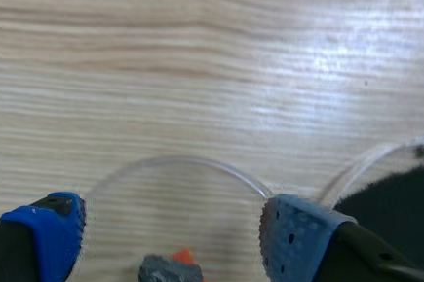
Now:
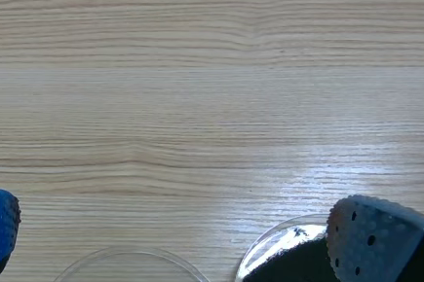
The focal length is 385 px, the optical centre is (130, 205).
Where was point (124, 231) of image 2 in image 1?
[178, 131]
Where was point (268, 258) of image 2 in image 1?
[372, 183]
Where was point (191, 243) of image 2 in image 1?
[268, 154]
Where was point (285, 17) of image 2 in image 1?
out of view
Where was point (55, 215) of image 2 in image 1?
[85, 100]
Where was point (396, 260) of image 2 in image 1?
on the gripper
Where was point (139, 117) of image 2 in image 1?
out of view
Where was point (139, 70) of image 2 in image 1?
out of view
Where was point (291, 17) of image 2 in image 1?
out of view
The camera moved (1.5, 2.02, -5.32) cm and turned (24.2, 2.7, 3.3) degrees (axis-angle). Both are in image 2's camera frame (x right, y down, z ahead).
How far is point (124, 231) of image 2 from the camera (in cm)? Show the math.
Same point in image 1: (178, 131)
Lens distortion: small
Corrected for the turn = (178, 131) rotated by (-24.2, -2.7, -3.3) degrees = (160, 294)
Disparity in y = 294 - 231 = 63 px
Pixels from centre = 294 - 205 = 89 px
Depth = (focal length * move down - pixels from centre * move ahead) / disparity = (385 * 2.02 - 89 * (-5.32)) / 63 = (777.7 - (-473.48)) / 63 = 1251.18 / 63 = 19.9 cm
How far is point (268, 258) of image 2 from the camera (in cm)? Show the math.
Same point in image 1: (372, 183)
Lens distortion: small
Corrected for the turn = (372, 183) rotated by (-24.2, -2.7, -3.3) degrees = (364, 336)
Disparity in x = 364 - 268 = 96 px
Pixels from centre = 364 - 130 = 234 px
Depth = (focal length * move right - pixels from centre * move ahead) / disparity = (385 * 1.5 - 234 * (-5.32)) / 96 = (577.5 - (-1244.88)) / 96 = 1822.38 / 96 = 19.0 cm
